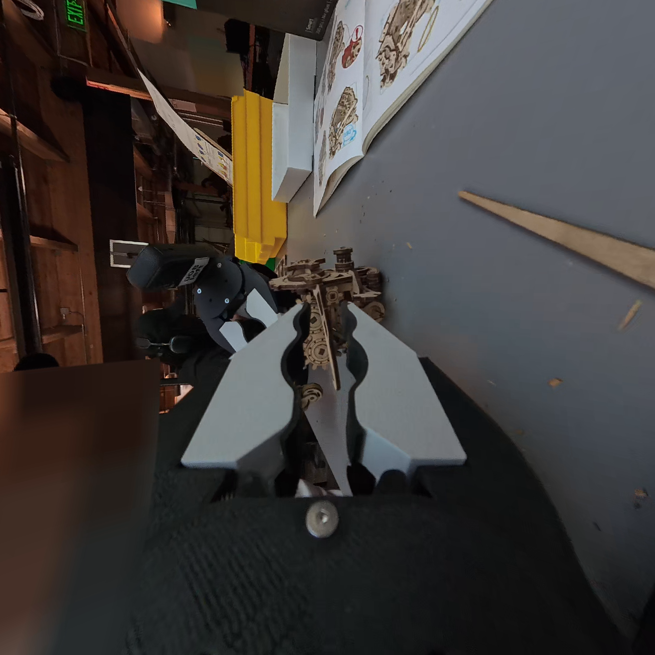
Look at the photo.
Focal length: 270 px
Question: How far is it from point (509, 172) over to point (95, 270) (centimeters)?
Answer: Around 569.5 centimeters.

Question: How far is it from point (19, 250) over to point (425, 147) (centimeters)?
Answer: Around 466.9 centimeters.

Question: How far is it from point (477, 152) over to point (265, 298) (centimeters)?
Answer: Around 22.5 centimeters.

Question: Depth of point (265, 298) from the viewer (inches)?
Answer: Around 11.5 inches.

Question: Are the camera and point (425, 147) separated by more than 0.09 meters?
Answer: Yes.

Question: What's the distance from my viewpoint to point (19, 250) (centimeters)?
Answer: Around 310.5 centimeters.

